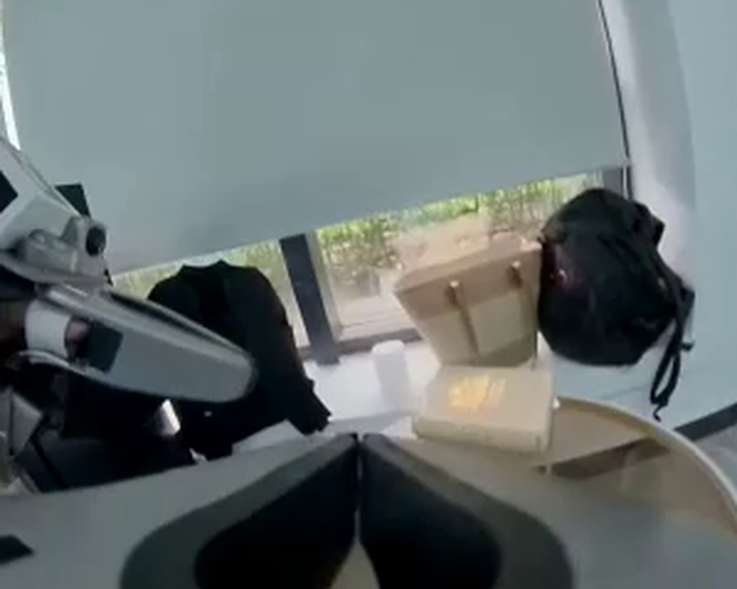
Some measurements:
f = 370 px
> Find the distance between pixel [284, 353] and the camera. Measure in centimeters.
72.8 cm.
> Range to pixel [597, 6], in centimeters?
64.4 cm.
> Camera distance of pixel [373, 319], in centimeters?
114.1 cm.
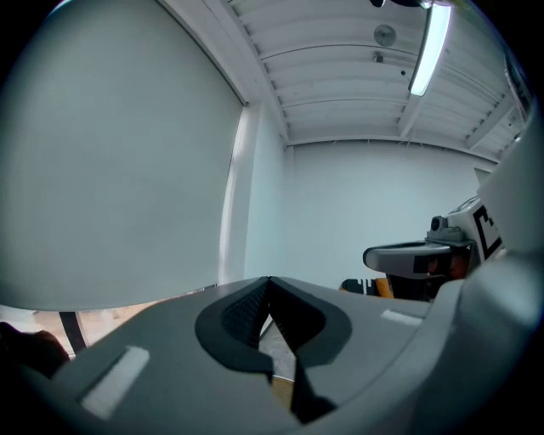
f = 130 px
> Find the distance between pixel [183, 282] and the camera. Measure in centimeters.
56.0 cm.
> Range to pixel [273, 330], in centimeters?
121.1 cm.
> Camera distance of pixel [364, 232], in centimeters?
143.1 cm.
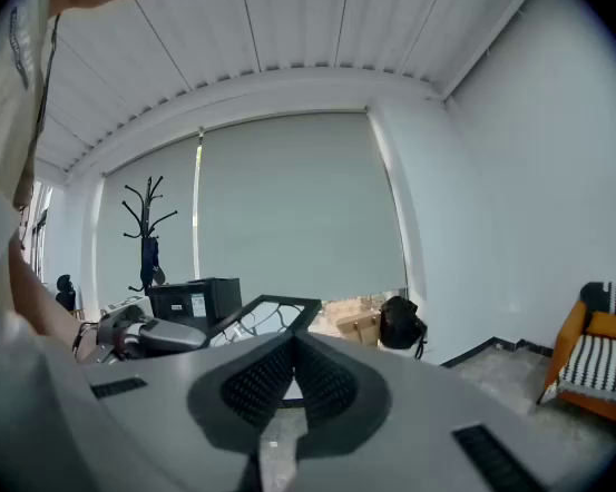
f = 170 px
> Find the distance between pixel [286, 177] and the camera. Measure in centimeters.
129.5 cm.
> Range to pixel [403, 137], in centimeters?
116.1 cm.
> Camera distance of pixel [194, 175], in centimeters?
127.9 cm.
